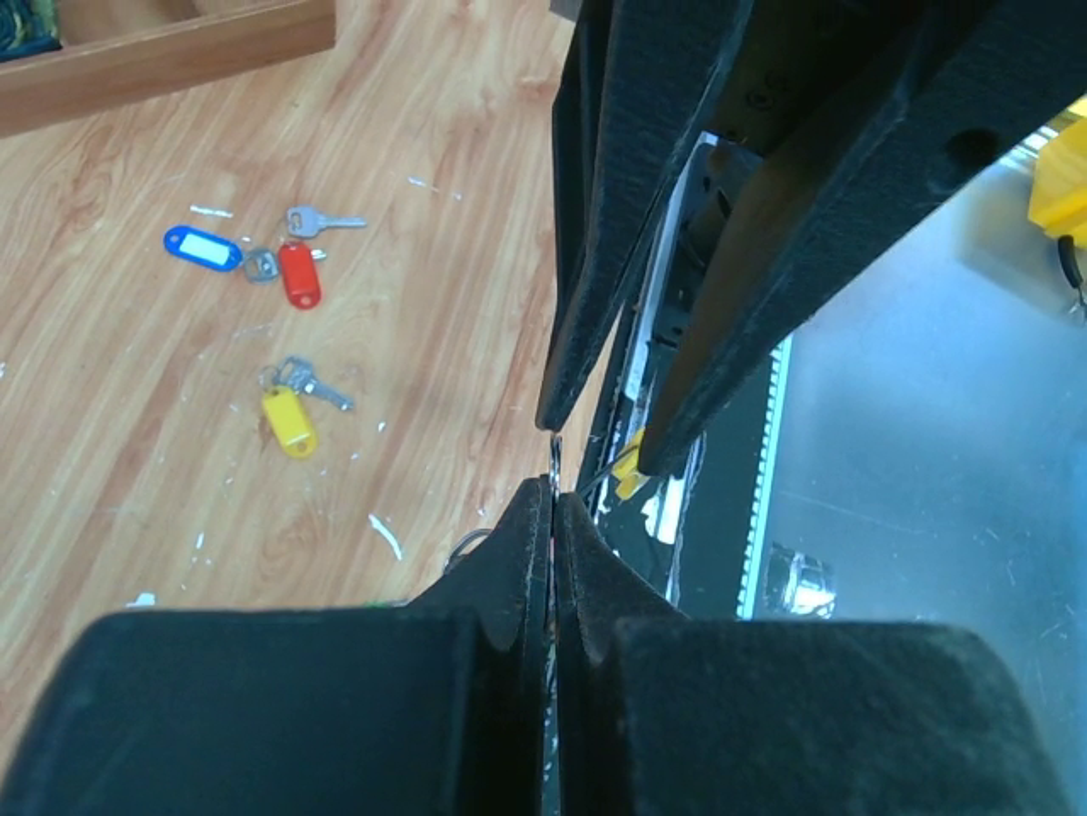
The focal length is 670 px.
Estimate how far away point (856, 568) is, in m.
0.504
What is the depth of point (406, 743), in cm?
3.1
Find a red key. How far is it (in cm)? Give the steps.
Location: (296, 259)
Edges: (291, 241), (307, 307)
Size in the image = √((307 − 291)² + (307 − 241)²) = 68 px
True size ≈ 4.7 cm
Distance from the camera = focal length × true size ÷ size in the image = 670 × 4.7 ÷ 68 = 46.3 cm
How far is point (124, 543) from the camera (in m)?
0.375
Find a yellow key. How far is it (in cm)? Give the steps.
Location: (284, 412)
Edges: (271, 388), (308, 457)
Size in the image = √((308 − 271)² + (457 − 388)²) = 78 px
True size ≈ 5.0 cm
Distance from the camera = focal length × true size ÷ size in the image = 670 × 5.0 ÷ 78 = 42.9 cm
